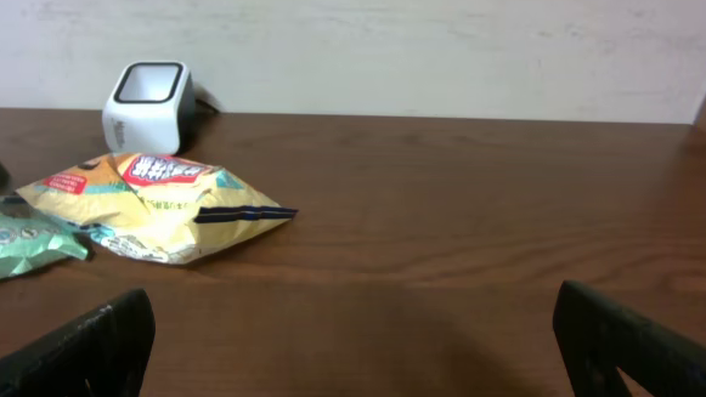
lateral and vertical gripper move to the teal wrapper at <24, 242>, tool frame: Left by 25.9 cm, then down by 10.5 cm
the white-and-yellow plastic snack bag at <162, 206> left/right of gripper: Left
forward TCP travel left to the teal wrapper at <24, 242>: 19.0 cm
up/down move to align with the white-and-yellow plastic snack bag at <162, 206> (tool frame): Down by 8.6 cm
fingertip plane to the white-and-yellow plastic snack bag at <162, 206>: 21.6 cm
